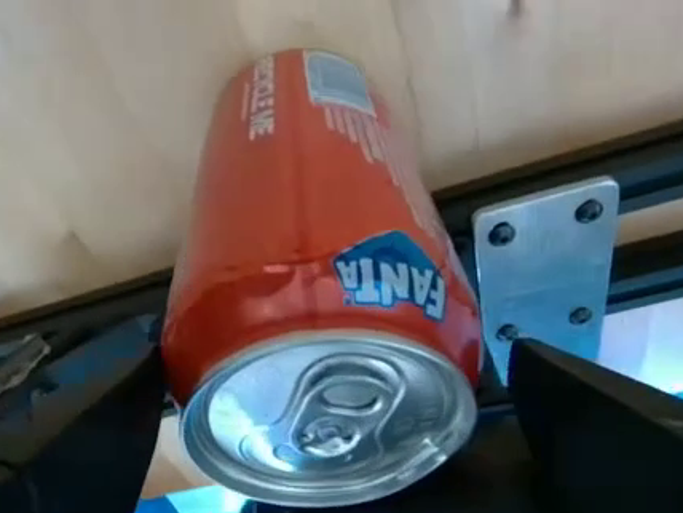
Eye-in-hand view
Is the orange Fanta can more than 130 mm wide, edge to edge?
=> Nope.
